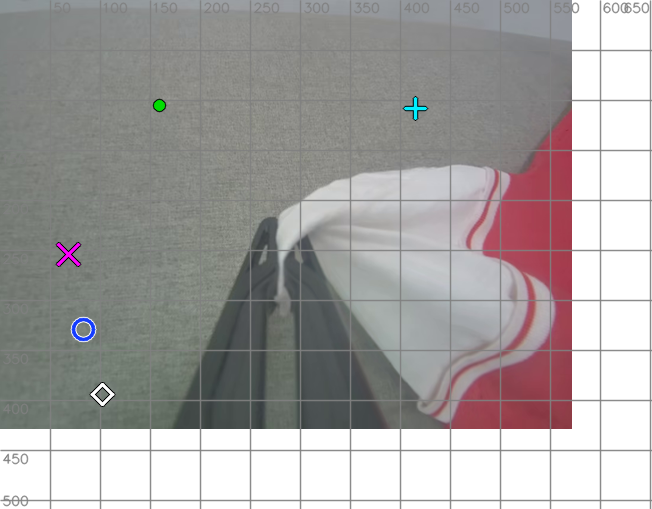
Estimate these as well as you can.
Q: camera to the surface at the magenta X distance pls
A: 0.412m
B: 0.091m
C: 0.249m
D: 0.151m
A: D: 0.151m
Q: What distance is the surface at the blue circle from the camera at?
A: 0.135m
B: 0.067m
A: A: 0.135m
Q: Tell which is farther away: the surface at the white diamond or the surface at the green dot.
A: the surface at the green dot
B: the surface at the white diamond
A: A: the surface at the green dot
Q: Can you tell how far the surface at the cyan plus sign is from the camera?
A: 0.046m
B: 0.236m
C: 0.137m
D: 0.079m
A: B: 0.236m
